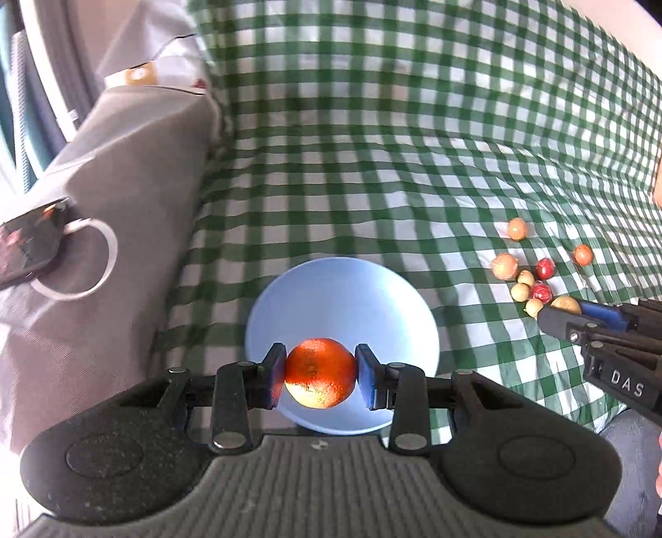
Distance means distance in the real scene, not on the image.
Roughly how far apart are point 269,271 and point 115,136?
0.257 m

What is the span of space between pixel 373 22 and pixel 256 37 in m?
0.219

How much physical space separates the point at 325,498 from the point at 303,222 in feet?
1.300

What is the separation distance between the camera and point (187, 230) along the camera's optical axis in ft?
1.253

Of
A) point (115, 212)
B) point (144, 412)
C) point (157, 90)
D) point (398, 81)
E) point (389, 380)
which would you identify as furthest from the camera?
point (398, 81)

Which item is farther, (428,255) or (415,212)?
(415,212)

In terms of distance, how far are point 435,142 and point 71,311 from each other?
2.085 feet

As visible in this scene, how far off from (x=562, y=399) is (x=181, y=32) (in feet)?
2.822

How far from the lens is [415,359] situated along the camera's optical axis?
30.5 cm

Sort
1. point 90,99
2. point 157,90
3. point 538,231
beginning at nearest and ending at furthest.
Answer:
point 157,90 < point 538,231 < point 90,99

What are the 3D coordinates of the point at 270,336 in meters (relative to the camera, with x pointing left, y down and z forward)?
(0.053, 0.063, 0.308)

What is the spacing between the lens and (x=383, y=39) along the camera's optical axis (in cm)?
44.6

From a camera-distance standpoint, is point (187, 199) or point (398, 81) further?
point (398, 81)

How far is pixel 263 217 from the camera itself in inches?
16.69

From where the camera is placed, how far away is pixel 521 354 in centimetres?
31.7

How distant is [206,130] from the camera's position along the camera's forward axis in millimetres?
417

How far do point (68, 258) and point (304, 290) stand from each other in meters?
0.248

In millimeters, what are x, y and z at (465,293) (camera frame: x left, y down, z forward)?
(-186, 24, 369)

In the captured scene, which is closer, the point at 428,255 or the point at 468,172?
the point at 428,255

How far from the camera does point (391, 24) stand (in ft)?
1.385

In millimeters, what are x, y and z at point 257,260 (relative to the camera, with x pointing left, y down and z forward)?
(82, -18, 381)

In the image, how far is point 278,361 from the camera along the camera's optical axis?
0.119m

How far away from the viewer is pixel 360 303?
0.347 m
